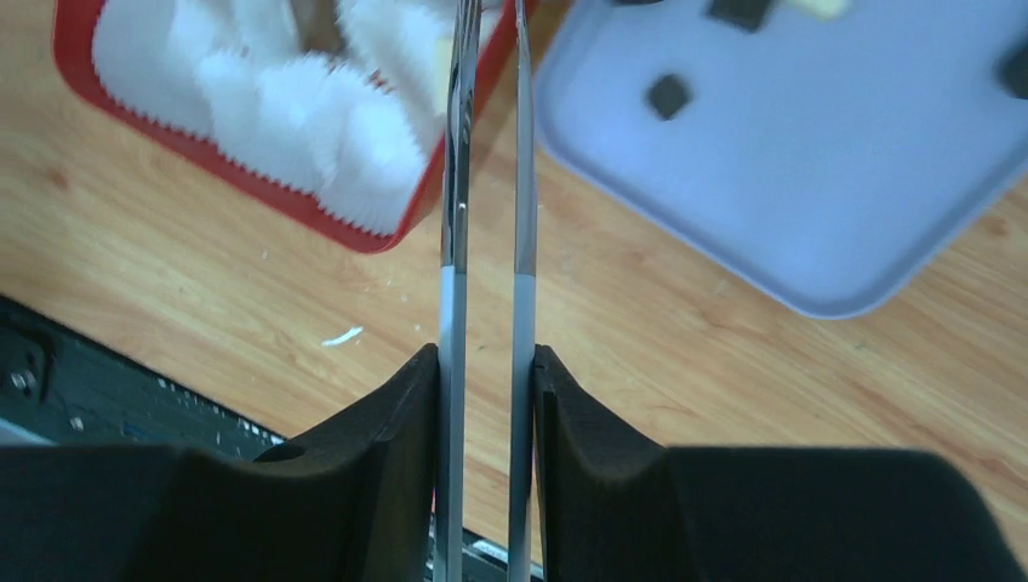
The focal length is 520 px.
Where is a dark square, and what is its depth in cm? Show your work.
Location: (669, 96)
Endpoints: (654, 109), (683, 80)
Apparent span = √((683 − 654)² + (109 − 80)²) = 41 px
Real span ≈ 1.9 cm
Distance from the camera = focal length × real span ÷ apparent span = 520 × 1.9 ÷ 41 = 24.1 cm
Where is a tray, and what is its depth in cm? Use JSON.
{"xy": [840, 148], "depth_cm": 26.2}
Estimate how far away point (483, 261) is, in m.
0.317
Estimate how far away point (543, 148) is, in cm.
27.3
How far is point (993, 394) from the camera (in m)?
0.307
